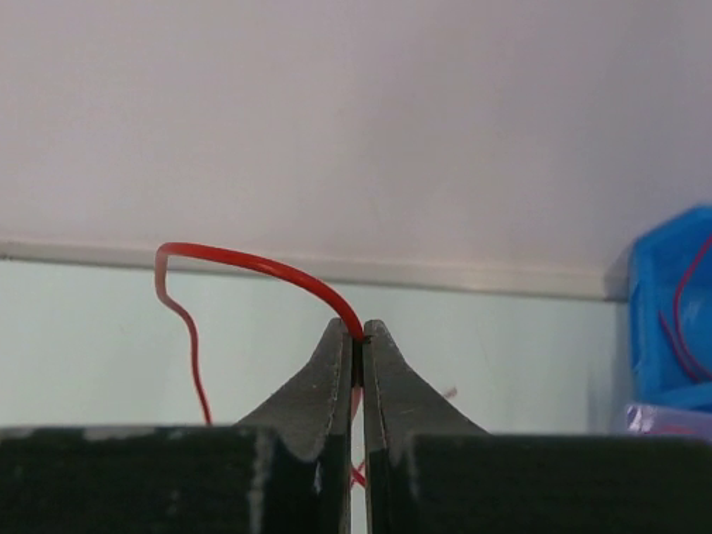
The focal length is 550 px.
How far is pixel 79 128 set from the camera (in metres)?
0.489

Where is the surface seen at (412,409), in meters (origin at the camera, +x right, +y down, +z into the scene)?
(0.009, 0.022, 0.085)

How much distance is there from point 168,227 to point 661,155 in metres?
0.486

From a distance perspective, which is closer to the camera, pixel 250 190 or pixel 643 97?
pixel 643 97

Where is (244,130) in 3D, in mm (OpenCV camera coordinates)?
(-90, -111, 449)

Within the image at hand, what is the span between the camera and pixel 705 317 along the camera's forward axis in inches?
19.03

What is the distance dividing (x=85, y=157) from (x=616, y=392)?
1.749 ft

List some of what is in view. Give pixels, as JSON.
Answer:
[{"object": "red cable", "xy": [258, 262]}]

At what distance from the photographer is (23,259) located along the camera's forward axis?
724 mm

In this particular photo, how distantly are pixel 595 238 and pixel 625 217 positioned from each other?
0.038m

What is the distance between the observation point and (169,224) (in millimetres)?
612

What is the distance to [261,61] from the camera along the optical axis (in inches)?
15.02

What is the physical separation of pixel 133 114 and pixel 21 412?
369mm

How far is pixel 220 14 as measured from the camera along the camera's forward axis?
35.5 cm

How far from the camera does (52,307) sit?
2.192ft

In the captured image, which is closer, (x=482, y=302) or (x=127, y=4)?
(x=127, y=4)

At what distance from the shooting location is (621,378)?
0.479 m

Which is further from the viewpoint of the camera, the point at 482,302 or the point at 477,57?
the point at 482,302
